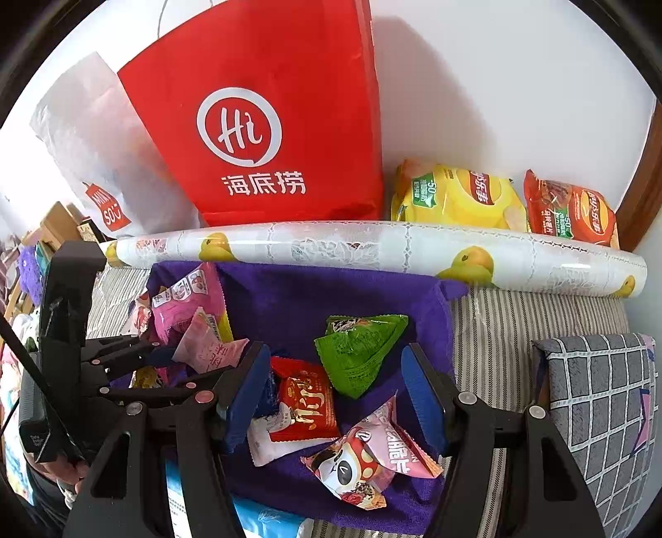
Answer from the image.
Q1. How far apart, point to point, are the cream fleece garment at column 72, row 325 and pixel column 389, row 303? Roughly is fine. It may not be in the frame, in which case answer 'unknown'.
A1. unknown

